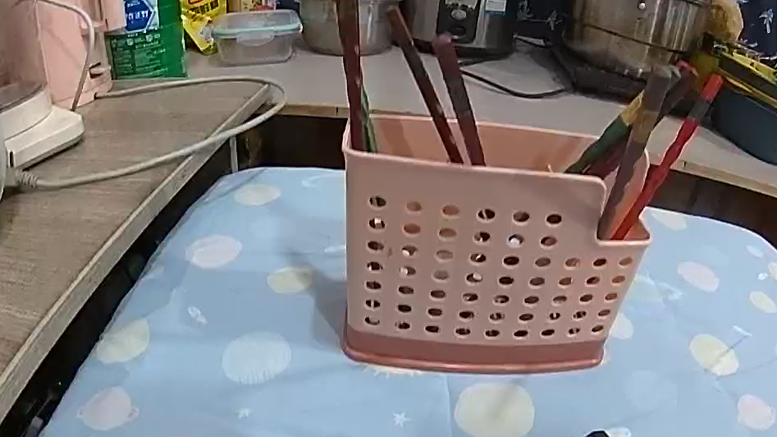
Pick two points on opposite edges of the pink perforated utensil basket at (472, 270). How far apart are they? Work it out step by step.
True size ≈ 15.9 cm
Opposite edges: (491, 371), (498, 125)
Apparent size = √((498 - 491)² + (371 - 125)²) = 246 px
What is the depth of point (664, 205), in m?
0.738
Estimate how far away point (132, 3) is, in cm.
55.2
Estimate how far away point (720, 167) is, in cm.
59.1
